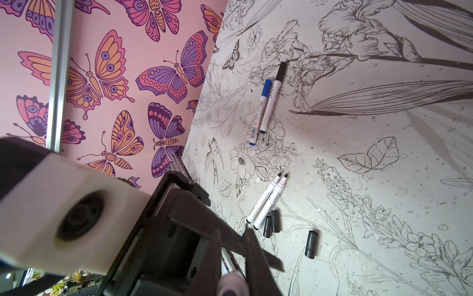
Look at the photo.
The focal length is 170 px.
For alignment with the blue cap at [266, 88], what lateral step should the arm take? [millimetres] 78 mm to the right, approximately.
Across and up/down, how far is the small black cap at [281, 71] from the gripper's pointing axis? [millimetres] Move the gripper 103 mm to the right and 59 mm up.
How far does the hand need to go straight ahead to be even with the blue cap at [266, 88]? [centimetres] Still 30.3 cm.
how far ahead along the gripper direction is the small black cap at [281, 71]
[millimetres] 296 mm forward.
